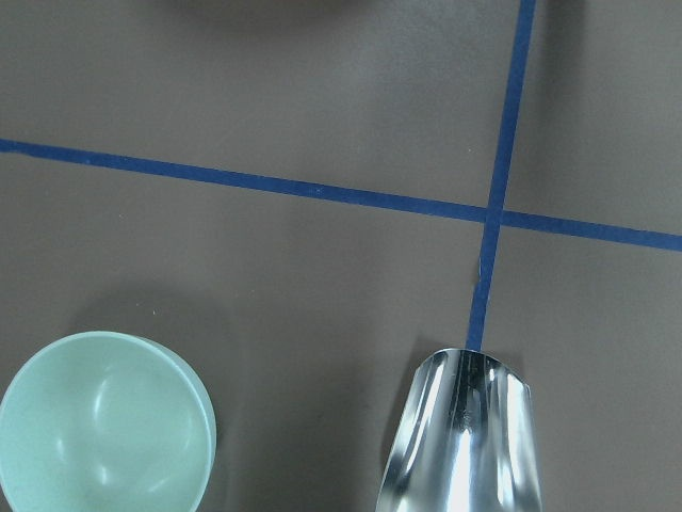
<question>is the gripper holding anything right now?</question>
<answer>no, it doesn't look like anything is being held.</answer>
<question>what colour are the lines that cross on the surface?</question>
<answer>the crossing lines are dark blue.</answer>
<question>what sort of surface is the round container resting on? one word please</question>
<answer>tabletop</answer>
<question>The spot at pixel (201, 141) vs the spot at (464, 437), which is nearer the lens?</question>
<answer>The spot at (464, 437).</answer>
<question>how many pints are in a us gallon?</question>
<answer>eight pints</answer>
